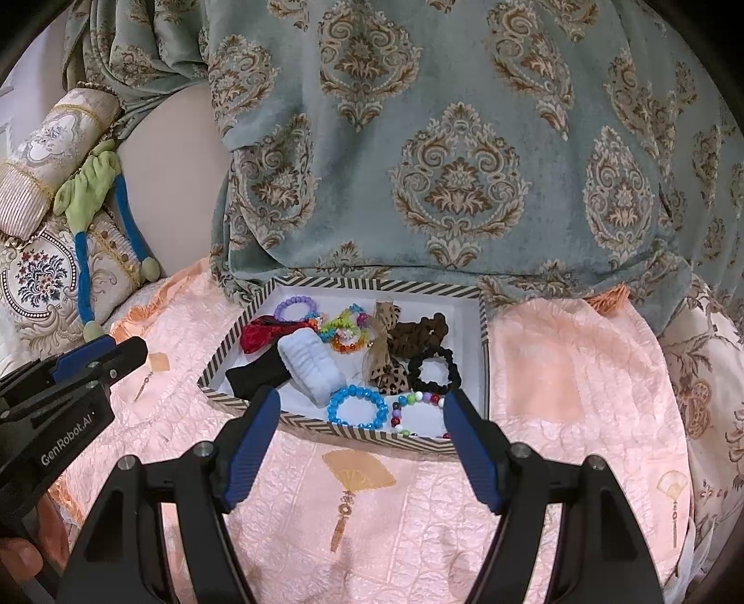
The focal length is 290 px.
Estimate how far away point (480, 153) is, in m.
0.346
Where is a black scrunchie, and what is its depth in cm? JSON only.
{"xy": [435, 351], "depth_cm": 32.9}
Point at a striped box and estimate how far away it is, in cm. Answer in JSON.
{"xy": [233, 405], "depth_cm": 30.0}
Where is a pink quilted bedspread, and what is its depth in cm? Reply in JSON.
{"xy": [417, 535], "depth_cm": 18.4}
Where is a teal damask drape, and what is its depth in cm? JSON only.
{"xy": [517, 149], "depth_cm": 31.5}
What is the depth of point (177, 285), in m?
0.564
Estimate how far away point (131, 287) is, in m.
0.637
